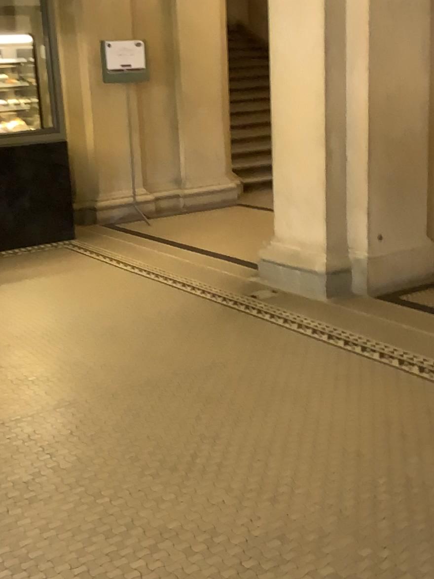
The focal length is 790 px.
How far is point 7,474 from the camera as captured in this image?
2.95 metres

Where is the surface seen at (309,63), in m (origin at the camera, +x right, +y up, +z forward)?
(0.57, 1.39, 4.89)

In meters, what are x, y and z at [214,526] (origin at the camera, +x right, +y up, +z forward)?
(-0.01, -0.76, 2.58)

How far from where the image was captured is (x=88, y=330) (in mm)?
4605

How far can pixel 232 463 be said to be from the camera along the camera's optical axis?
118 inches

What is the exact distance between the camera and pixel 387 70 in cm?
478

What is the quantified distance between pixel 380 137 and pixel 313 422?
223cm

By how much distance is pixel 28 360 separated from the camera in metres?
4.17

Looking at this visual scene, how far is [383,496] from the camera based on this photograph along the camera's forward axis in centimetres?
272

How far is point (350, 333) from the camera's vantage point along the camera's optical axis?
432 centimetres

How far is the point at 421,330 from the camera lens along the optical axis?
4.32 m

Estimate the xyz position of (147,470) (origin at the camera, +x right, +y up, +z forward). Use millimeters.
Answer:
(-259, -672, 2953)

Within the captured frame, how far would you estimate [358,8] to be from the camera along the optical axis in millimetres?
4723
